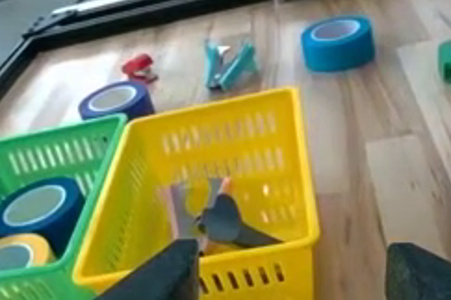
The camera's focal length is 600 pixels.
Relative to the camera, the blue tape roll sits at a depth of 50.8 centimeters.
Edge to edge, the blue tape roll spans 6.3 centimeters.
